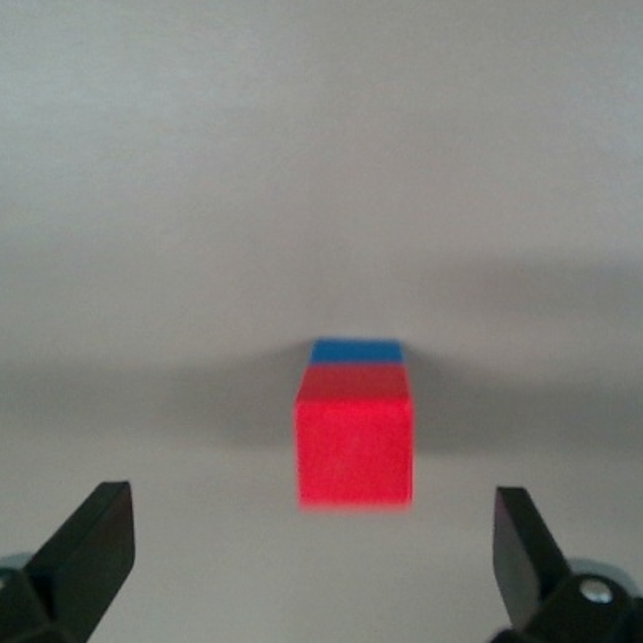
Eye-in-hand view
The approach depth from the fingertips to the red block at pixel (354,409) is about 9.1 cm.
Measured along the approach axis, the fingertips are short of the blue block at pixel (330,350) by 16.6 cm.
For the arm to point straight at the blue block at pixel (330,350), its up/down shift in the gripper's own frame is 0.2 cm up.
The lateral offset of the red block at pixel (354,409) from the gripper fingertips is 0.9 cm to the right.
